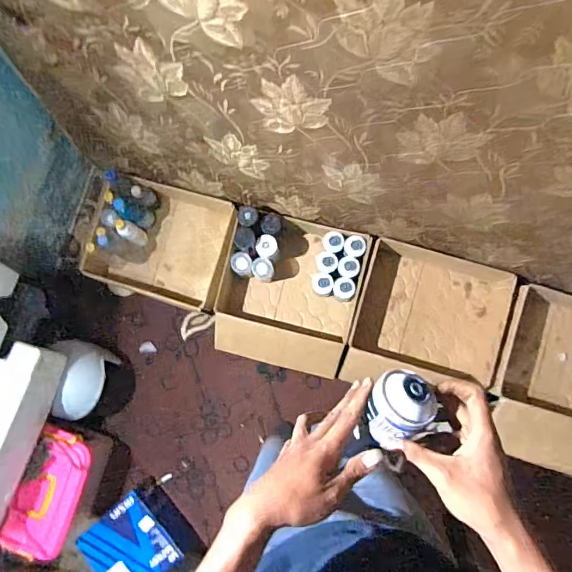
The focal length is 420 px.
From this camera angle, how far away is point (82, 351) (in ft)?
4.17

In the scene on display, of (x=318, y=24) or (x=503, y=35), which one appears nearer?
(x=503, y=35)

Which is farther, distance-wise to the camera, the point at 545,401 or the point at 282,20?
the point at 545,401

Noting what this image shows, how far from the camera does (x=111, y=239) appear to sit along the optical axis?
51.31 inches

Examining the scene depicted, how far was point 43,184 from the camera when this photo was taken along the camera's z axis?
130.6 centimetres

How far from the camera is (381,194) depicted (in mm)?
1090

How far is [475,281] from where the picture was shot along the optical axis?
1374mm

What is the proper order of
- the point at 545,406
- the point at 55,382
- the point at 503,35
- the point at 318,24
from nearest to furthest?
1. the point at 503,35
2. the point at 318,24
3. the point at 55,382
4. the point at 545,406

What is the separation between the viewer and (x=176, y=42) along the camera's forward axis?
0.78 metres

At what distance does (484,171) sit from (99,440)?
134.0cm

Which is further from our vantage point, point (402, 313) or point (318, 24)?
point (402, 313)

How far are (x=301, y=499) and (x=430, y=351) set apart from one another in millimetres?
1075

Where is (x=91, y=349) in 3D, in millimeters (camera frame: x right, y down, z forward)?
(-610, 200, 1310)

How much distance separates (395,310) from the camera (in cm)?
137.9

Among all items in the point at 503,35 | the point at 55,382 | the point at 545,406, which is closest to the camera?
the point at 503,35

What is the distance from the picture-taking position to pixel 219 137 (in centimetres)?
103.4

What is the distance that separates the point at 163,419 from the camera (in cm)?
140.1

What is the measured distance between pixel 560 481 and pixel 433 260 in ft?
2.67

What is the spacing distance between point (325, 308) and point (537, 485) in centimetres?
89.7

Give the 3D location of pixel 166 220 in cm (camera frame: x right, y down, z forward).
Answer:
(-40.6, -22.0, 145.2)

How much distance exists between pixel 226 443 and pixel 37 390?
0.59 metres

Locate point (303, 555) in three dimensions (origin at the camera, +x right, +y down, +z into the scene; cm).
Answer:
(2.2, 33.5, 51.3)

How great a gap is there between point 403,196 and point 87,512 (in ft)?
4.39
